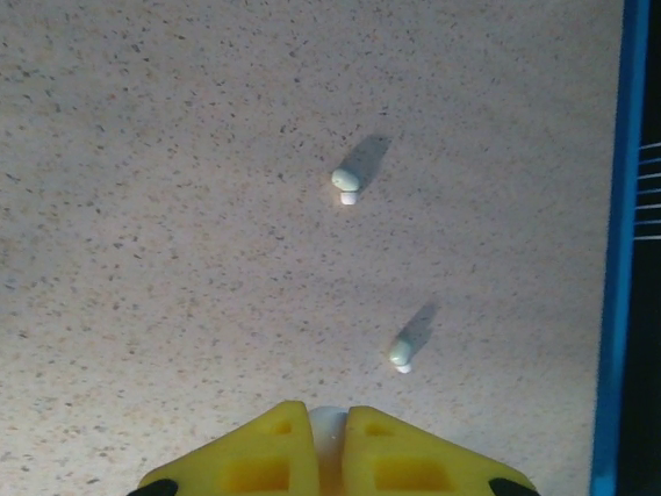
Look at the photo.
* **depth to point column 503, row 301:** 41.1cm
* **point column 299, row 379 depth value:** 30.6cm
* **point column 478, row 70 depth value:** 40.2cm
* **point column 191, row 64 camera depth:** 27.7cm
